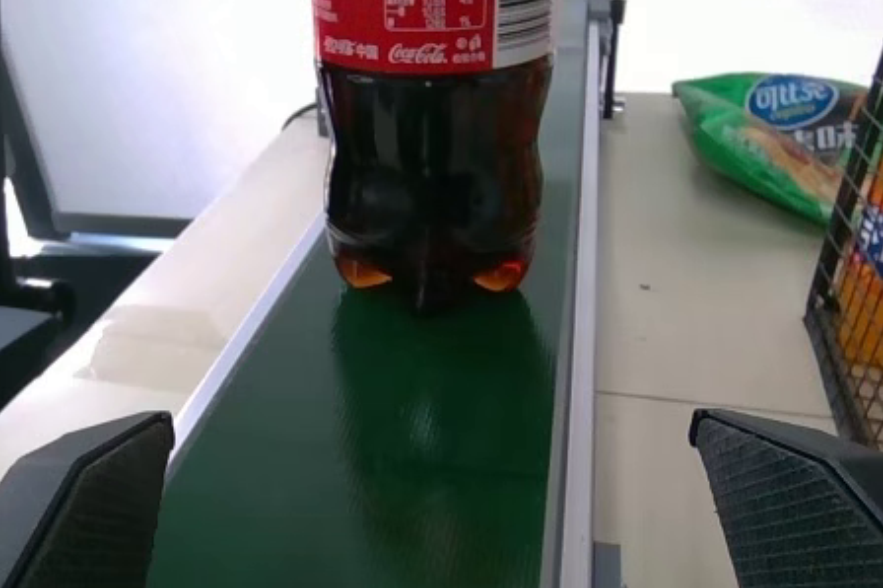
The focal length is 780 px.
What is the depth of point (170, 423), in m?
0.10
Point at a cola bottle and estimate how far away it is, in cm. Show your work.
Position in the image: (432, 77)
Edges: (322, 94), (546, 94)
Span in the image = 546 - 322 = 224 px
Actual span ≈ 5.6 cm
Depth = focal length * actual span / span in the image = 780 * 5.6 / 224 = 19.5 cm
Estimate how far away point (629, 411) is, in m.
0.29
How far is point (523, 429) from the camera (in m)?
0.17
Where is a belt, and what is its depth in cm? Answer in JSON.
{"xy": [405, 531], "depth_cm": 14.5}
